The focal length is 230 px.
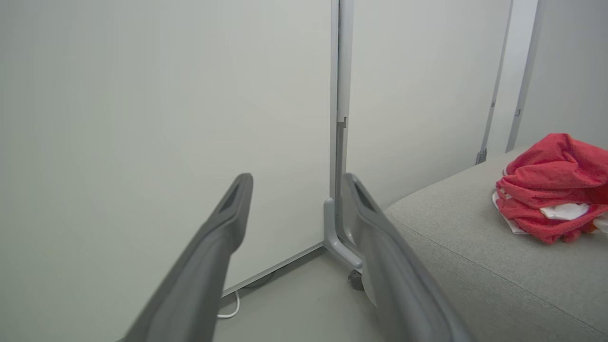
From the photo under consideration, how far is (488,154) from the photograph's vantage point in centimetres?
147.2

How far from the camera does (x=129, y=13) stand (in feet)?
1.276

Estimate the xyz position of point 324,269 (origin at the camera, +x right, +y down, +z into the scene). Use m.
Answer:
(0.072, 0.369, 0.811)

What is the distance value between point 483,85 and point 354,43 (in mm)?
983

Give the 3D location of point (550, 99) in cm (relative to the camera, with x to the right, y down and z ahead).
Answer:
(129.7, -33.5, 116.0)

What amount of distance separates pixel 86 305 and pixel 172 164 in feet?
1.155

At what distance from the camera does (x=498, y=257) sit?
1.152 feet

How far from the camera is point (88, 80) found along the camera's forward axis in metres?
0.382

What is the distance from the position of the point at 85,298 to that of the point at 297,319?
499mm

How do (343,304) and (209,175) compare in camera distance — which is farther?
(343,304)

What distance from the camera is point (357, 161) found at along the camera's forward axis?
0.822 metres

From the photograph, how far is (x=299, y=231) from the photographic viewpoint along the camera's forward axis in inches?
29.50

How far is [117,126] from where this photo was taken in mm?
423

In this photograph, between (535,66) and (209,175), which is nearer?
(209,175)

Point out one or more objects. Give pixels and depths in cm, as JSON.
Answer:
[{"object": "clothing", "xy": [550, 181], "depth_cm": 35.0}, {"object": "pale partition panel", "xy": [143, 119], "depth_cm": 44.3}, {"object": "seat", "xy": [451, 227], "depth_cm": 42.7}]

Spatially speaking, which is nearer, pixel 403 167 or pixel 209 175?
pixel 209 175

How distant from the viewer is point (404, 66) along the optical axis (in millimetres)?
821

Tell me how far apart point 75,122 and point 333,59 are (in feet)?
1.938
